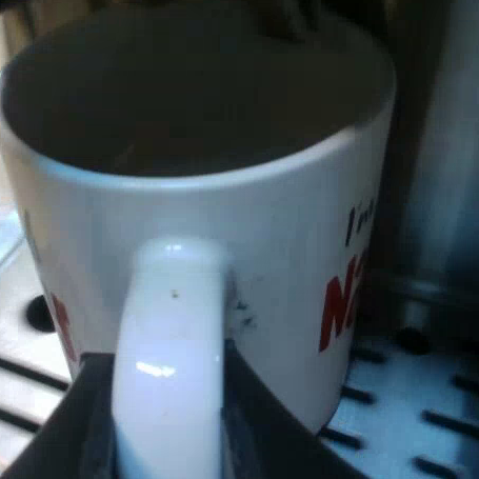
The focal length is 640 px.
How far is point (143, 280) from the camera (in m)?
0.11
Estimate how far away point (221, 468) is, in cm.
8.6
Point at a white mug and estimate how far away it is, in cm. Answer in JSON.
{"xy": [160, 267], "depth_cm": 10.8}
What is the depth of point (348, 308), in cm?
15.2
